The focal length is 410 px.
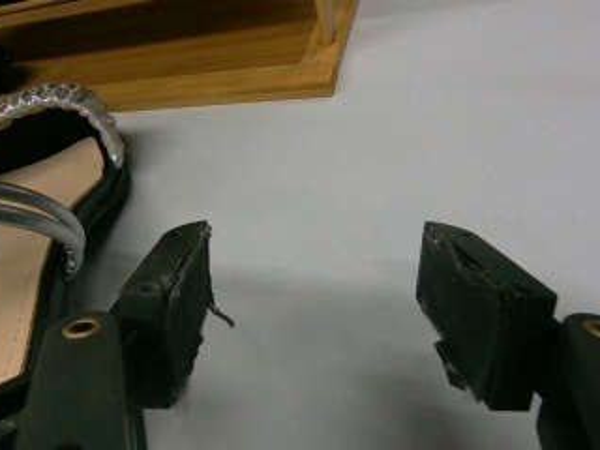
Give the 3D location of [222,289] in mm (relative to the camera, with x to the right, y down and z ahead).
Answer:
(-30, 25, 154)

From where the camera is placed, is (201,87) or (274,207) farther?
(201,87)

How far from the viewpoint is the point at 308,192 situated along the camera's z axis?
17.6 centimetres

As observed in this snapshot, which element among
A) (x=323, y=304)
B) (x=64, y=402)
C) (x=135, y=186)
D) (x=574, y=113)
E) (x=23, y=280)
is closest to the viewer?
(x=64, y=402)

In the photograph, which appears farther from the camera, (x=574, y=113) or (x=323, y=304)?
(x=574, y=113)

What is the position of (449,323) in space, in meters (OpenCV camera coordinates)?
(0.031, 0.020, 0.086)

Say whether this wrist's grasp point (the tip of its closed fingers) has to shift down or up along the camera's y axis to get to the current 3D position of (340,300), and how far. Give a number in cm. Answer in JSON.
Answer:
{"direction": "down", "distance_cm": 2.0}

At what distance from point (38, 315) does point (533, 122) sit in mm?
192

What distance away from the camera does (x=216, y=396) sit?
0.128m

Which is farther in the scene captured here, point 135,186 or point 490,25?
point 490,25

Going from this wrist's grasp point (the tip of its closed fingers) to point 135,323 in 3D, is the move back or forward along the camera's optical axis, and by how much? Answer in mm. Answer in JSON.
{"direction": "back", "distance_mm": 46}

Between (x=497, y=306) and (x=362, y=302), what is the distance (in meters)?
0.072

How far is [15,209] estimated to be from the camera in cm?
10.3

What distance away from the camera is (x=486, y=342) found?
2.82 inches

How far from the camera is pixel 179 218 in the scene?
0.602 ft

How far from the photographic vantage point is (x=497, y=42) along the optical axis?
8.48 inches

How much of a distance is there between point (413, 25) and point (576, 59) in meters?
0.089

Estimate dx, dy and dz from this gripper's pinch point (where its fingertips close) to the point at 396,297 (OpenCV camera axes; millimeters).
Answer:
(29, 18, 25)

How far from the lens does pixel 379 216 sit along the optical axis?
16.0 centimetres

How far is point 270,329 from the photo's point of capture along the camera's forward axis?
139 mm

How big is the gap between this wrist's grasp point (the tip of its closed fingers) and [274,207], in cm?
6.5

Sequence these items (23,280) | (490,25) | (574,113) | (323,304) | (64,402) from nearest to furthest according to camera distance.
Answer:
(64,402)
(23,280)
(323,304)
(574,113)
(490,25)

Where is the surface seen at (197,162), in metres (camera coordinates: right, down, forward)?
(-0.053, -0.032, 0.206)

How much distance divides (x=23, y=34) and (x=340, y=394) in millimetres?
463

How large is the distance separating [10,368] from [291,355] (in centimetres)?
7.7

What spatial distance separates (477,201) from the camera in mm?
155

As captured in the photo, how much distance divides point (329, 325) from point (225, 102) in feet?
0.498
